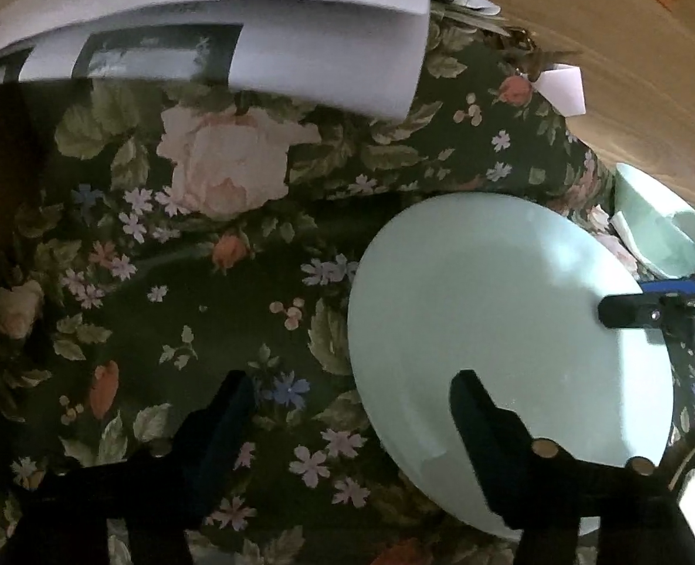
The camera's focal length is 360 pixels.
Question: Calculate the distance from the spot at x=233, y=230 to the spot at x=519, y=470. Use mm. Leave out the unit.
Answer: 151

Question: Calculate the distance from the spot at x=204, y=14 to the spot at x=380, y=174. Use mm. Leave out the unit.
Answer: 103

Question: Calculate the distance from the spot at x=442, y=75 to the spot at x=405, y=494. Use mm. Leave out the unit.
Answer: 159

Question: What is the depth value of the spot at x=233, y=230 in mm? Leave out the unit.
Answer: 164

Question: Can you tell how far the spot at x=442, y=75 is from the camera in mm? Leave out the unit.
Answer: 120

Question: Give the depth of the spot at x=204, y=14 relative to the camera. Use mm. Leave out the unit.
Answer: 56

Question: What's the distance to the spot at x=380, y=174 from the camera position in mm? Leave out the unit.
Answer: 148

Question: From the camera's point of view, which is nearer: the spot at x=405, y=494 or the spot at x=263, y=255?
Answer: spot at x=405, y=494

